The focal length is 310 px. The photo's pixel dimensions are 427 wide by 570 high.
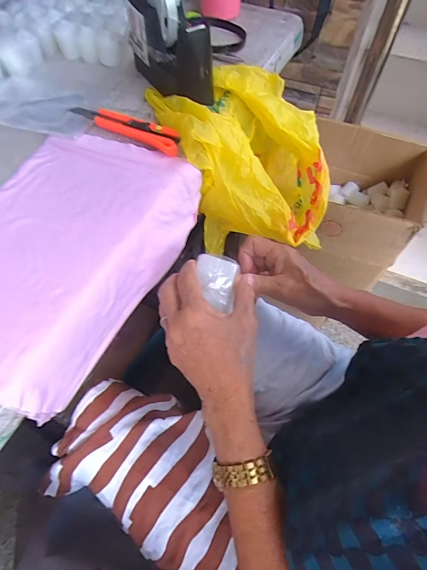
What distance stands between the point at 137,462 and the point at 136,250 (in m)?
0.220

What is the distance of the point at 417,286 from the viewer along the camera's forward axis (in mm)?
1074

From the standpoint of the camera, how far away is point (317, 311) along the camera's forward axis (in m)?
0.346

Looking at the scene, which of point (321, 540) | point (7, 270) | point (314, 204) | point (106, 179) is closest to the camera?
point (321, 540)

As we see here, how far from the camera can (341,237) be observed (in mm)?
653

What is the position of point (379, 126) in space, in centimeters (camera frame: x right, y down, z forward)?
(66.2, -63.1, 121.5)

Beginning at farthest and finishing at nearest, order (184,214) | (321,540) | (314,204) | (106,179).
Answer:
(314,204)
(184,214)
(106,179)
(321,540)

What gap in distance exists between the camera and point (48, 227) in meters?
0.341

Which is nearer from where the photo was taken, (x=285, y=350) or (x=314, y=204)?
(x=285, y=350)

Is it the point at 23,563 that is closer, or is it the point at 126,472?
the point at 126,472

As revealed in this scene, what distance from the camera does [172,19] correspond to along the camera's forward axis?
40.2 centimetres

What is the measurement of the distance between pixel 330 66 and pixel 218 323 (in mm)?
750

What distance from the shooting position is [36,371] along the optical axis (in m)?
0.286

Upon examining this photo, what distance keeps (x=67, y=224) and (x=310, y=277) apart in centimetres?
26.9

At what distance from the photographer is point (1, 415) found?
0.269 meters

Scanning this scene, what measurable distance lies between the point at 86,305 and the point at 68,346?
0.140ft

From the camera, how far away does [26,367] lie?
0.910 ft

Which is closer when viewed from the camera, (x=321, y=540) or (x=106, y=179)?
(x=321, y=540)

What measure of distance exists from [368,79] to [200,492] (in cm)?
91.9

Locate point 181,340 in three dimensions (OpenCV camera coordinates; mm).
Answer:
(-27, 47, 271)

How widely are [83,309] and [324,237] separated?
0.529 metres

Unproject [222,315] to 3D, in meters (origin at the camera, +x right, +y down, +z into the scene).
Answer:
(0.008, 0.027, 0.283)

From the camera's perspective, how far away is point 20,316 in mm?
291
